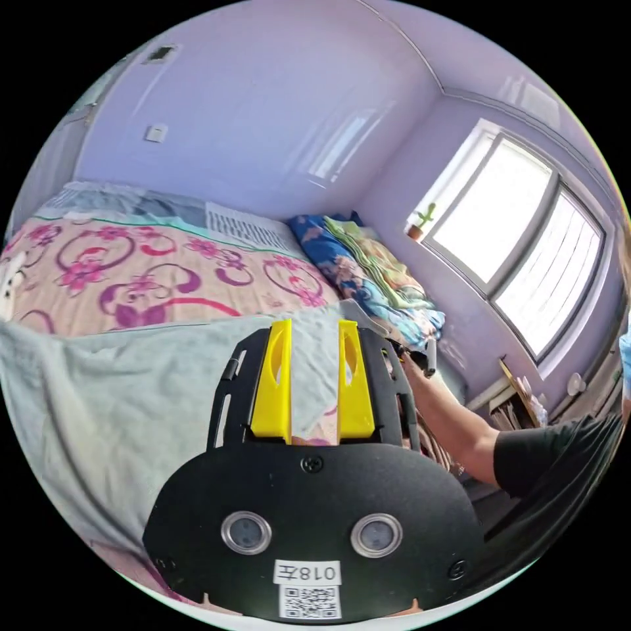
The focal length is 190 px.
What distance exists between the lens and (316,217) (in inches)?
53.51

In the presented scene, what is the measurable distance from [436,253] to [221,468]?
174.5 cm

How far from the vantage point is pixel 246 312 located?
502mm

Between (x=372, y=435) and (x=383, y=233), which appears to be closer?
(x=372, y=435)

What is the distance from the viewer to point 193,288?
0.441 metres

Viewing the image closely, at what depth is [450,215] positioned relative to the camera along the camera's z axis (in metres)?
1.204

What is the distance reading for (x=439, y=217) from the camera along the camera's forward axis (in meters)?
1.279

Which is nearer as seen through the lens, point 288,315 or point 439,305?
point 288,315

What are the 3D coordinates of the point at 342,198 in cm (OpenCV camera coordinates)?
(24.9, -121.3, 158.8)

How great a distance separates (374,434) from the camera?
0.062m

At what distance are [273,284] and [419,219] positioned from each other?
1541 millimetres

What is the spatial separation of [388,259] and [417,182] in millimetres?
938

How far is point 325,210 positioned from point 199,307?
1.636 metres

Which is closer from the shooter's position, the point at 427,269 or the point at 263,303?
the point at 263,303

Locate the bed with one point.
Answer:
(131, 276)

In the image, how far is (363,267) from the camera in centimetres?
104.8

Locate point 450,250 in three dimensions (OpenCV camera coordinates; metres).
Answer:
(1.114, -0.591, 1.245)

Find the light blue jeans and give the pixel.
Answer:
[118, 394]

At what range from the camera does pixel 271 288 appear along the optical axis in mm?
666
